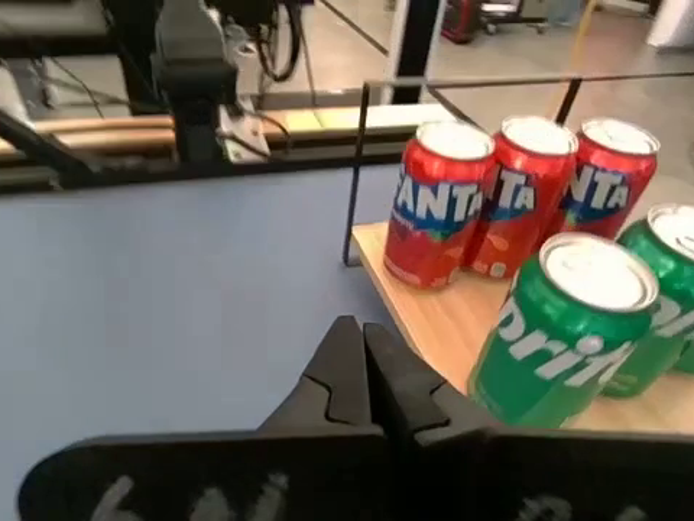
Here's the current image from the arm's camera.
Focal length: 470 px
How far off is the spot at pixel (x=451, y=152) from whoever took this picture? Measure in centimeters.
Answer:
Approximately 30.7 cm.
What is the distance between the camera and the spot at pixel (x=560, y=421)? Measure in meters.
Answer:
0.269 m or so.
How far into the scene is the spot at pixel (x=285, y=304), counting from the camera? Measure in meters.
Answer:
Estimated at 0.420 m.
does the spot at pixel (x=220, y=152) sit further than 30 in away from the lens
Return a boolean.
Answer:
False
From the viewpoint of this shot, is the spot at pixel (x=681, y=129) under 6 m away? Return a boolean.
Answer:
True
